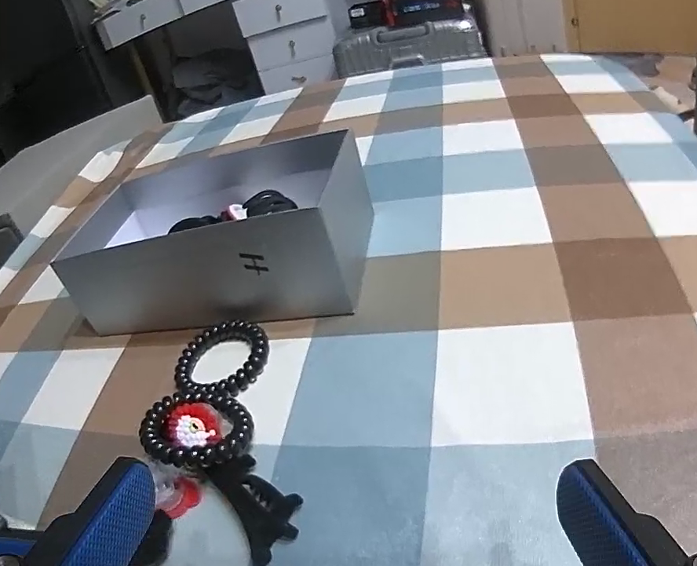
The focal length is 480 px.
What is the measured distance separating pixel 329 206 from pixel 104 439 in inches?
6.54

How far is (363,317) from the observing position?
0.800 ft

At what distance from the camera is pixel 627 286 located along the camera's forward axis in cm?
21.2

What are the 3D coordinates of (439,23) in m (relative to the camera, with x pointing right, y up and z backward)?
(0.273, 0.800, -1.318)

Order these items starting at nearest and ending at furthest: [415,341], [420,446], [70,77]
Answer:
1. [420,446]
2. [415,341]
3. [70,77]

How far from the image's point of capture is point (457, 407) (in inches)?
7.39

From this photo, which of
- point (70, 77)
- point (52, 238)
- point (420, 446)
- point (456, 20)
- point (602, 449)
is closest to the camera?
point (602, 449)

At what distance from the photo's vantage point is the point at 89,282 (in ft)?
0.86

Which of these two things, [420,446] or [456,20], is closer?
[420,446]

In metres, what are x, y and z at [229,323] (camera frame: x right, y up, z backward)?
(-0.065, -0.021, -0.257)

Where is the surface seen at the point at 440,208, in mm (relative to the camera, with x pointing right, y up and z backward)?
(59, 48, -305)

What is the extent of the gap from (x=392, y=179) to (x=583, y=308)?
0.606ft

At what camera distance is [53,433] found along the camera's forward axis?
0.23 meters

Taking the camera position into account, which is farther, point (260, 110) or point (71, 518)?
point (260, 110)

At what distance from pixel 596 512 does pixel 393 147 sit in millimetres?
354

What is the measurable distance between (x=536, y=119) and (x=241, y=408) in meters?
0.34

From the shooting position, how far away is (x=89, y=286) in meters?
0.26

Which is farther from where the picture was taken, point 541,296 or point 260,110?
point 260,110

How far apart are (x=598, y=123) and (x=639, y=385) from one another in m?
0.27

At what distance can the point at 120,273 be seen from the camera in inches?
9.97

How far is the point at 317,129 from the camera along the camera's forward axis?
0.48m

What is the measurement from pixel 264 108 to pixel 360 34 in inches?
39.01

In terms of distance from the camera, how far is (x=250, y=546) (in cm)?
15.9
